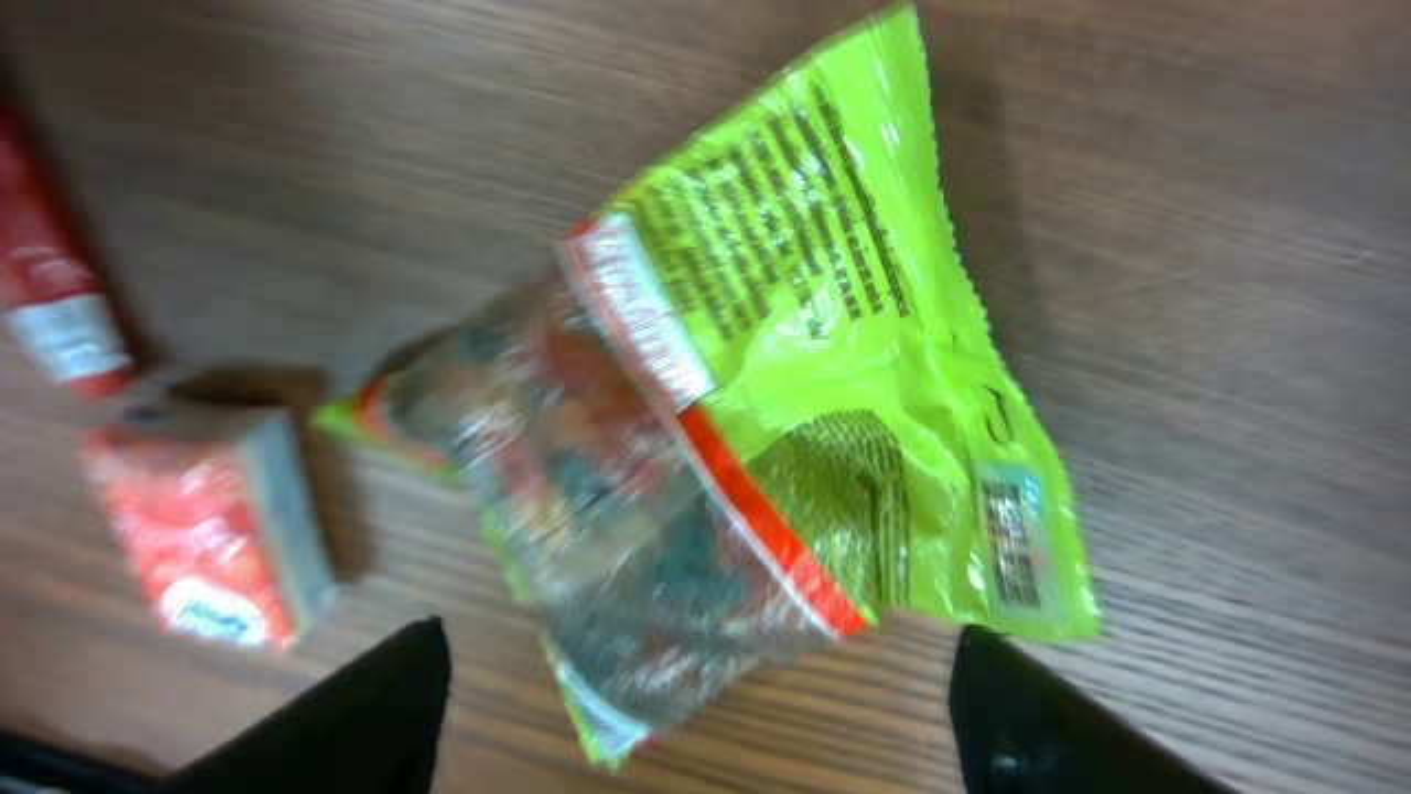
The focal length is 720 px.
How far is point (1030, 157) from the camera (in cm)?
15.3
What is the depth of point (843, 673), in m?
0.221
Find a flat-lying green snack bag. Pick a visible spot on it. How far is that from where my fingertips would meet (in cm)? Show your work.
Where the fingertips would meet: pixel (697, 657), depth: about 9.5 cm
Flat-lying green snack bag: pixel (772, 285), depth: about 14.5 cm
Ahead = object depth - fingertip depth = 14.5 - 9.5 = 5.0 cm
Right of the fingertips: about 1.5 cm
Down from the fingertips: about -5.7 cm
Total distance = sqrt(ahead^2 + right^2 + down^2) = sqrt(5.0^2 + 1.5^2 + (-5.7)^2) = 7.7 cm
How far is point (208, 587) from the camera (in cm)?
21.4
